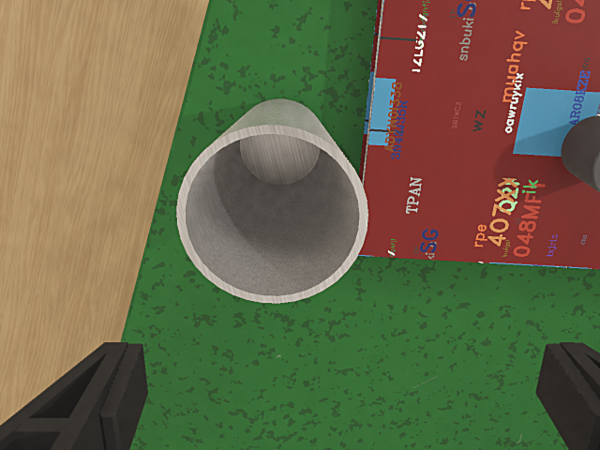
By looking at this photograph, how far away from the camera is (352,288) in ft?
1.09

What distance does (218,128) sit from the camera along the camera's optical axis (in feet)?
0.98

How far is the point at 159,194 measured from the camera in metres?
0.31

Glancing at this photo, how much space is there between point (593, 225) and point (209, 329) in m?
0.21

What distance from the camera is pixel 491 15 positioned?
25.7cm

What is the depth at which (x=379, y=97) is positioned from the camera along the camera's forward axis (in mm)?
270

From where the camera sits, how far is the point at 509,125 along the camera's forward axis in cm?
27.5

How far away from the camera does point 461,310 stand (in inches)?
13.32

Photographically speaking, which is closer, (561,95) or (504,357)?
(561,95)

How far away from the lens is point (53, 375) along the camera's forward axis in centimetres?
121.0

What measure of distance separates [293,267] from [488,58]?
0.427ft

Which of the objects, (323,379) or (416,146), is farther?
(323,379)

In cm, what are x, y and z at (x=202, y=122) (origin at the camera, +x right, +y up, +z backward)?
(-4.9, 5.2, -29.6)

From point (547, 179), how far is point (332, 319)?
5.43 inches

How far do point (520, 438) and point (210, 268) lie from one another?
0.867 ft

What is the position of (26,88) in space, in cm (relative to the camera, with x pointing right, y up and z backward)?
(-46.0, 23.0, -99.1)

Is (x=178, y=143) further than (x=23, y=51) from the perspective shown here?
No
